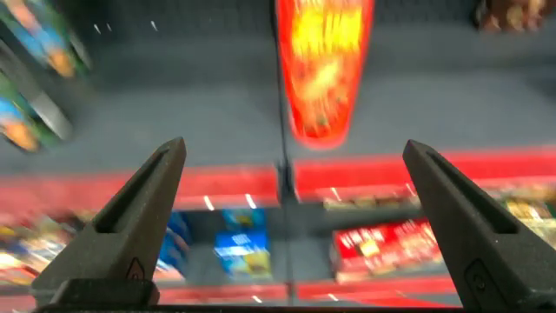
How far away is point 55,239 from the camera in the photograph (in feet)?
1.68

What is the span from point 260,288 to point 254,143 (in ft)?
1.30

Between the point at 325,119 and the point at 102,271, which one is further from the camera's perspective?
the point at 325,119

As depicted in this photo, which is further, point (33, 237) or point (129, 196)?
point (33, 237)

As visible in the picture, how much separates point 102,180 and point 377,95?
33.1cm

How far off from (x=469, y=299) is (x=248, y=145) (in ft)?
0.84

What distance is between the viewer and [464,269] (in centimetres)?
8.5

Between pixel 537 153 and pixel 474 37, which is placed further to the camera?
pixel 474 37

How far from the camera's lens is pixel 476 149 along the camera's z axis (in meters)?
0.29

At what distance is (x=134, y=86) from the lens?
40.6 centimetres

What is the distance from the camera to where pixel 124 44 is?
1.607 feet

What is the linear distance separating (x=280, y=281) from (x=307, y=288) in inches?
2.38

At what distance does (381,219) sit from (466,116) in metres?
0.40

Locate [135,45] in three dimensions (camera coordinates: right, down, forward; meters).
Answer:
(-0.244, -0.192, 0.486)

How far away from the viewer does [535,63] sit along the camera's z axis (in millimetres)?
373

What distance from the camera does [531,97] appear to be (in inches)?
13.15

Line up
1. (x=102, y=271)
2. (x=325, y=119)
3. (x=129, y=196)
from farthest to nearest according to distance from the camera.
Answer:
(x=325, y=119) → (x=129, y=196) → (x=102, y=271)

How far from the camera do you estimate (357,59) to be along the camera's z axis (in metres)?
0.25

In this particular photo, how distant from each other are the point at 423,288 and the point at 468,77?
0.45m

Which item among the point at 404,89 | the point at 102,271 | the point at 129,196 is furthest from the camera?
the point at 404,89

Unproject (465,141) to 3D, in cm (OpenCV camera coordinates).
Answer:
(20.0, -1.7, 29.9)

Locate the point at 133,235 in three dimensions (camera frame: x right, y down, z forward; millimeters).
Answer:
(-39, 21, 77)

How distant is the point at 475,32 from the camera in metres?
0.43
